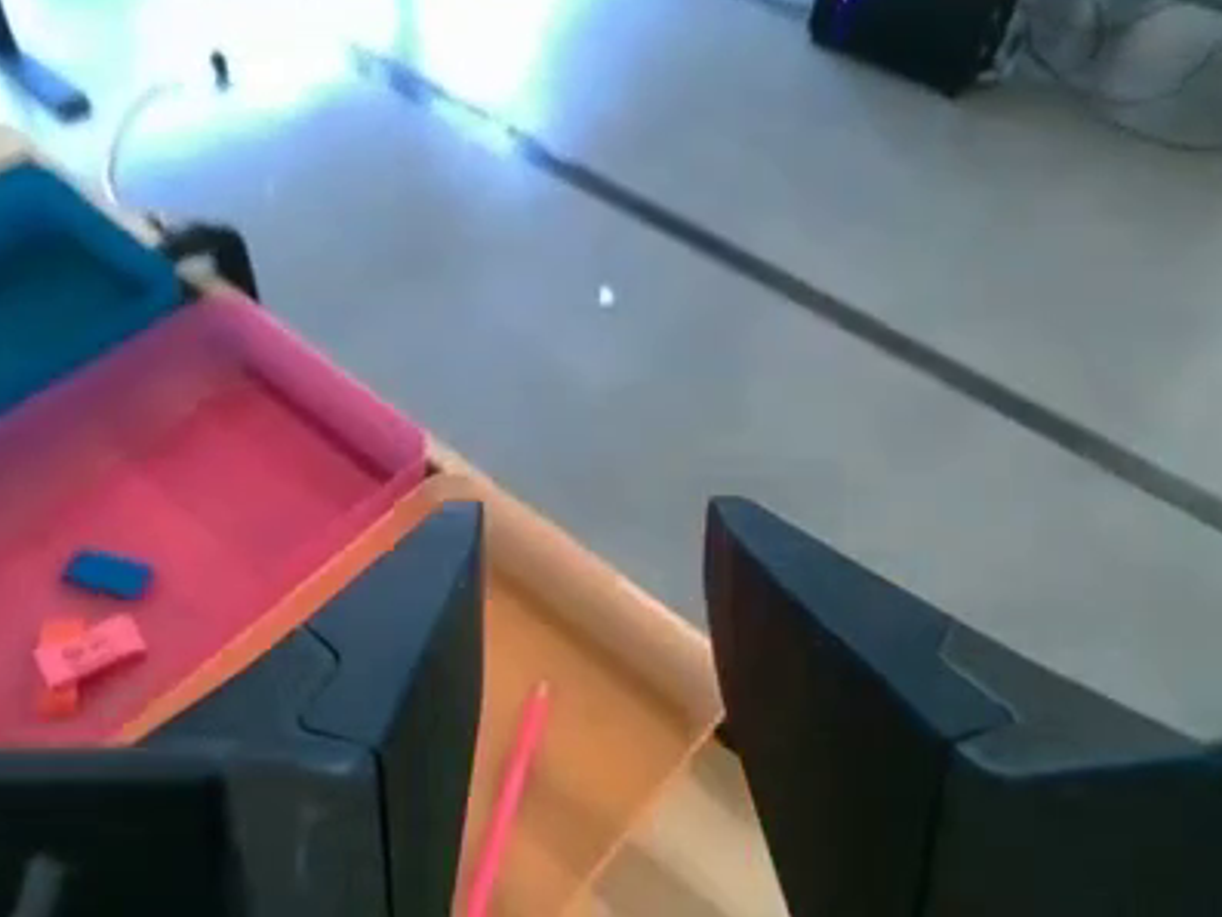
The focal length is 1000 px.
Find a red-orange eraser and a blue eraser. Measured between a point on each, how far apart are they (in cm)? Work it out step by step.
Red-orange eraser: pixel (84, 644), depth ≈ 50.8 cm
Blue eraser: pixel (109, 576), depth ≈ 54.2 cm
Offset across the image ≈ 2.8 cm
Depth offset = 54.2 − 50.8 = 3.4 cm
Distance = √(offset across the image² + depth offset²) = √(2.8² + 3.4²) = 4.4 cm
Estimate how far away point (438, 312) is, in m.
2.030
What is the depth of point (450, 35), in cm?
291.6
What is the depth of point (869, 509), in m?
1.688
